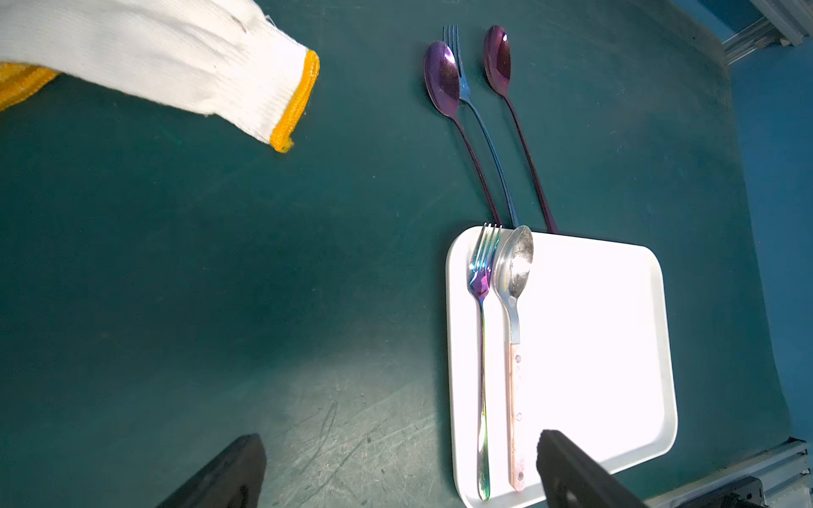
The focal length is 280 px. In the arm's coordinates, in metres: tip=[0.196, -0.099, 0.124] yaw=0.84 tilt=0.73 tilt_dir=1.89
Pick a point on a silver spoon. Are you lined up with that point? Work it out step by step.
Silver spoon: pixel (512, 269)
Going straight down, the gripper lands at: (336, 366)
Gap right in the image ≈ 0.143 m
Gap up in the image ≈ 0.069 m
Image right, in the arm's axes = (cos(yaw), sin(yaw)) = (cos(0.84), sin(0.84)) = (0.667, 0.745)
Image up, in the arm's axes = (-sin(yaw), cos(yaw)) = (-0.745, 0.667)
Move = gap right × image right + gap up × image up = 0.143 × (0.667, 0.745) + 0.069 × (-0.745, 0.667) = (0.044, 0.153) m
Goal = tip + move = (0.196, -0.099) + (0.044, 0.153) = (0.240, 0.054) m
Distance to move = √(0.044² + 0.153²) = 0.159 m
Lined up (within 0.02 m)? 0.159 ≥ 0.02, so no
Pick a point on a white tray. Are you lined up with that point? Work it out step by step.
White tray: pixel (597, 362)
Going straight down, the gripper lands at: (336, 366)
Gap right in the image ≈ 0.270 m
Gap up in the image ≈ -0.014 m
Image right, in the arm's axes = (cos(yaw), sin(yaw)) = (cos(0.84), sin(0.84)) = (0.667, 0.745)
Image up, in the arm's axes = (-sin(yaw), cos(yaw)) = (-0.745, 0.667)
Move = gap right × image right + gap up × image up = 0.270 × (0.667, 0.745) + (-0.014) × (-0.745, 0.667) = (0.191, 0.192) m
Goal = tip + move = (0.196, -0.099) + (0.191, 0.192) = (0.387, 0.093) m
Distance to move = √(0.191² + 0.192²) = 0.271 m
Lined up (within 0.02 m)? 0.271 ≥ 0.02, so no
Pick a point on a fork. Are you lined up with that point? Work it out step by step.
Fork: pixel (450, 28)
Going straight down, the gripper lands at: (336, 366)
Gap right in the image ≈ 0.098 m
Gap up in the image ≈ 0.288 m
Image right, in the arm's axes = (cos(yaw), sin(yaw)) = (cos(0.84), sin(0.84)) = (0.667, 0.745)
Image up, in the arm's axes = (-sin(yaw), cos(yaw)) = (-0.745, 0.667)
Move = gap right × image right + gap up × image up = 0.098 × (0.667, 0.745) + 0.288 × (-0.745, 0.667) = (-0.149, 0.265) m
Goal = tip + move = (0.196, -0.099) + (-0.149, 0.265) = (0.047, 0.166) m
Distance to move = √((-0.149)² + 0.265²) = 0.304 m
Lined up (within 0.02 m)? 0.304 ≥ 0.02, so no
